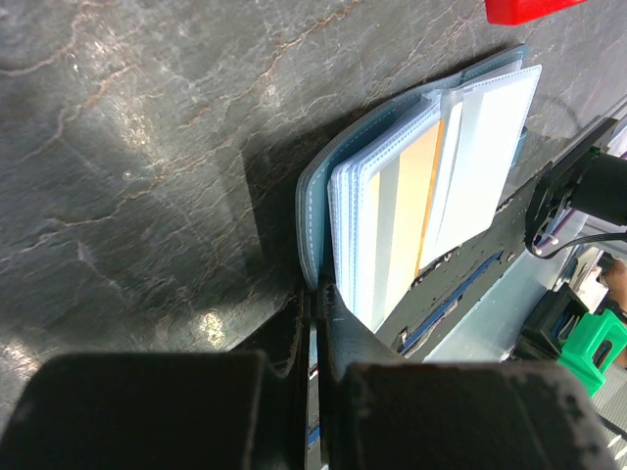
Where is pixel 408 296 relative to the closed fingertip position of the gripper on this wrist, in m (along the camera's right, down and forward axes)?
(0.057, 0.018, 0.091)

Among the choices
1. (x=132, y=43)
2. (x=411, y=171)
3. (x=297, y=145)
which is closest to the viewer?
(x=132, y=43)

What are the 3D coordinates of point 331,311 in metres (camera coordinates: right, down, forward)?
(0.003, 0.021, 0.107)

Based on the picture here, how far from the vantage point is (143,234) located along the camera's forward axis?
0.094 meters

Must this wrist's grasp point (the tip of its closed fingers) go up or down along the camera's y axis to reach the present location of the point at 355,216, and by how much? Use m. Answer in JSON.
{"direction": "up", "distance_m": 0.026}

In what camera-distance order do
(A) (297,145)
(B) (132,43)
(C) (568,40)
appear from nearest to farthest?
(B) (132,43) < (A) (297,145) < (C) (568,40)

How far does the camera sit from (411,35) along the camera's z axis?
0.426 ft

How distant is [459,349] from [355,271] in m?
0.332

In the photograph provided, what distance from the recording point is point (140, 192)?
8.8 centimetres

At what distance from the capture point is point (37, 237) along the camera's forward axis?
3.04 inches

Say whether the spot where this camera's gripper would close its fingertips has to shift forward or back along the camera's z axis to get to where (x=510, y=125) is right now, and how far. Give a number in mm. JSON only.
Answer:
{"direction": "forward", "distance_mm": 37}

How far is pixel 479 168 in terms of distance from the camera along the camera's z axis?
0.187 metres

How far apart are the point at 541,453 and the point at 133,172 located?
0.087m

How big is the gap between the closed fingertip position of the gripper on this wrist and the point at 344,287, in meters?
0.014

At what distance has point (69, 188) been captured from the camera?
0.077 meters

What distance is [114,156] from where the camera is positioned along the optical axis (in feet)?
0.264

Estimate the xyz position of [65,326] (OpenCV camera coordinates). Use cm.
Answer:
(-6.0, 2.1, 9.0)

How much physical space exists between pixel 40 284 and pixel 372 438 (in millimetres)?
83

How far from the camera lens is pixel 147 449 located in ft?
0.095

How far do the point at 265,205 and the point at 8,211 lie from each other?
0.063 m

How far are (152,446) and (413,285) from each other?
0.222m

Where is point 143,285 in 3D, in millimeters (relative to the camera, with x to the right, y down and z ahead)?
(-46, 13, 101)

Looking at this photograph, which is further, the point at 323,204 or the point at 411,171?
the point at 411,171

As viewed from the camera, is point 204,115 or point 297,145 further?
point 297,145

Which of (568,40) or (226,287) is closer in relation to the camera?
(226,287)

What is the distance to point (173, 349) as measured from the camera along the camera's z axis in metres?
0.118

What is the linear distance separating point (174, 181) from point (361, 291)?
0.086m
